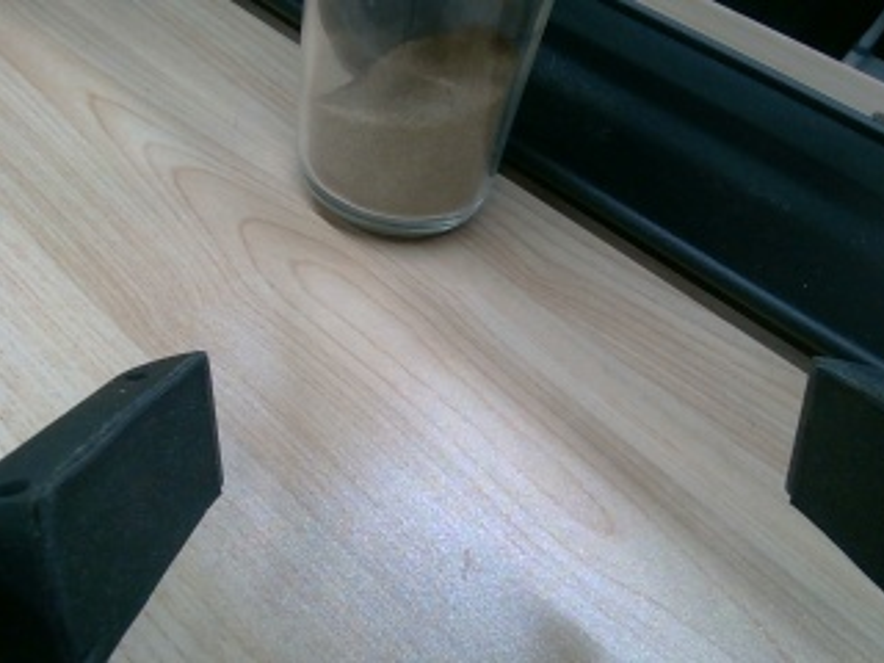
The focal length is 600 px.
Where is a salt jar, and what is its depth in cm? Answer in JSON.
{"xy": [415, 62], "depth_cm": 13.8}
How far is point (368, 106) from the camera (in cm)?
14.6
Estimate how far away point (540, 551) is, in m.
0.12
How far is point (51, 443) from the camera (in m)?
0.06
